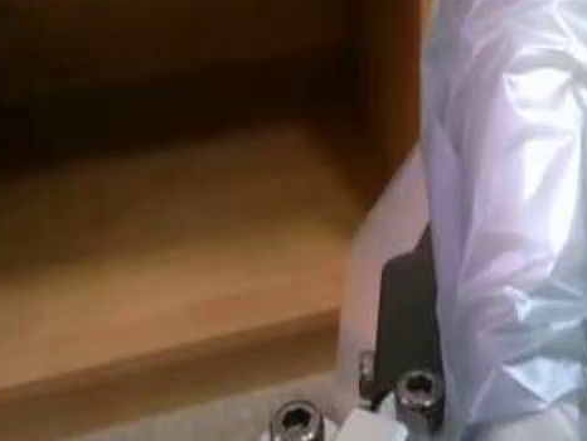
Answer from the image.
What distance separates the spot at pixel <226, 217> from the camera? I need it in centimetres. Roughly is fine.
55 centimetres
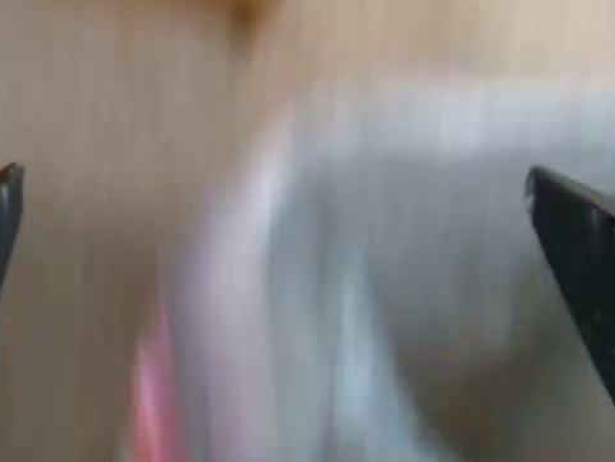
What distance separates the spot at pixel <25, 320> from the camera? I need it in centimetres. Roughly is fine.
38 centimetres
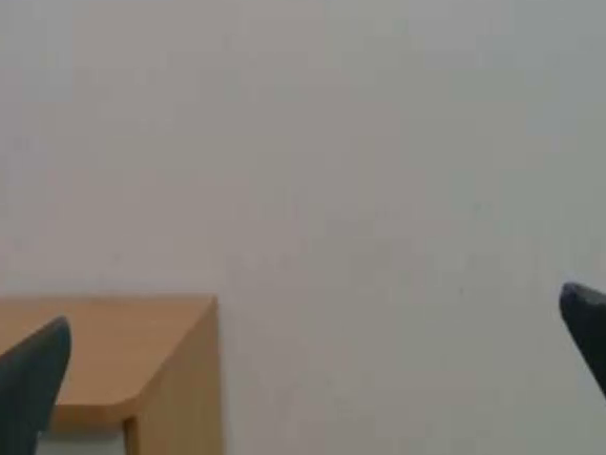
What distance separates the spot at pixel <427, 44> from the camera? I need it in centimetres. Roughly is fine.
69 centimetres
